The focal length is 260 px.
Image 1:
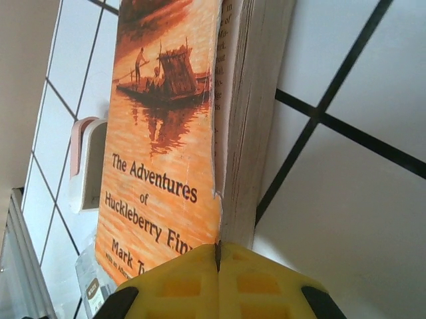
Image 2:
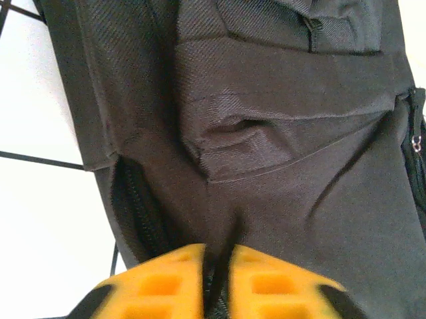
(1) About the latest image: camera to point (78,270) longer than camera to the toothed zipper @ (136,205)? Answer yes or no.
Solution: yes
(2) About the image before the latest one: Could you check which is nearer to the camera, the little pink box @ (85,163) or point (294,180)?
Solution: point (294,180)
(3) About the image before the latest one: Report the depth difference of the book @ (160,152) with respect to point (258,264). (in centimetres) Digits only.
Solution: 4.0
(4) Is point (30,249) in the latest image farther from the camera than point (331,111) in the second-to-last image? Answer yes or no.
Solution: yes
